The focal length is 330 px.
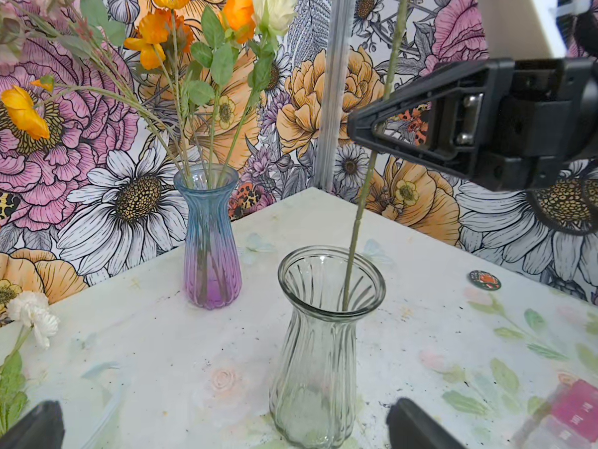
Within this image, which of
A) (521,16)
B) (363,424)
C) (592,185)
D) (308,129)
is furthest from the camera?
(308,129)

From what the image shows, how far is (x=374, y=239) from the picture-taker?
806 mm

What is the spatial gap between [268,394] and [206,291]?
18.8cm

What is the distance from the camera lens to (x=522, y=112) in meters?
0.220

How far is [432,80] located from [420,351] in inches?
16.93

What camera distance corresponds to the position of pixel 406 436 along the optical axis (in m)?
0.096

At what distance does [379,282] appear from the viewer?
334 millimetres

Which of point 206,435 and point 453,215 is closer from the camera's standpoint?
point 206,435

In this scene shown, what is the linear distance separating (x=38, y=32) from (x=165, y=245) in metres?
0.433

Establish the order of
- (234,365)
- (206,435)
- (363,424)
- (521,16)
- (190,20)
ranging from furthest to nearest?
(190,20)
(234,365)
(363,424)
(206,435)
(521,16)

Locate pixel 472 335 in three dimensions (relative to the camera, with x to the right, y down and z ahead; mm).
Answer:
(261, 164, 594)

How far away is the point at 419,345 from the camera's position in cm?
56.5

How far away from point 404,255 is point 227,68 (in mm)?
499

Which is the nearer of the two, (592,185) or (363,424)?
(363,424)

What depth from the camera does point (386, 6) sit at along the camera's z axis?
2.656 ft

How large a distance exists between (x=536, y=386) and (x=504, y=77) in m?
0.458

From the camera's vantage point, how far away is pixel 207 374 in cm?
46.8

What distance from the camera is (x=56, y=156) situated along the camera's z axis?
48.7 centimetres

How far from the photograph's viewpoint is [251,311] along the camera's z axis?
0.581m

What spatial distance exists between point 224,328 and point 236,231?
0.939ft

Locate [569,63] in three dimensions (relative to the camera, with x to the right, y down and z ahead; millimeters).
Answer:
(132, -76, 205)

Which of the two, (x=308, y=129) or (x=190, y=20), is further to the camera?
(x=308, y=129)

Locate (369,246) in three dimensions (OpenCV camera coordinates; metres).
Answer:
(0.142, 0.046, 0.779)
